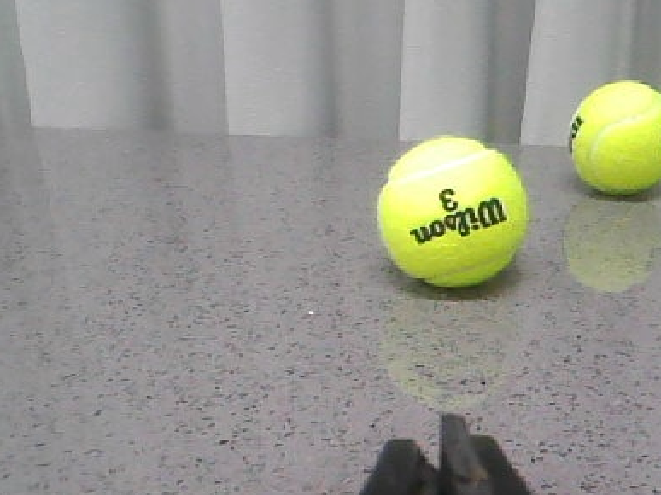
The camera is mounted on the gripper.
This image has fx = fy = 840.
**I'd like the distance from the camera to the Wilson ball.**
About 371 mm.

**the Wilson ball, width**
70 mm, roughly.

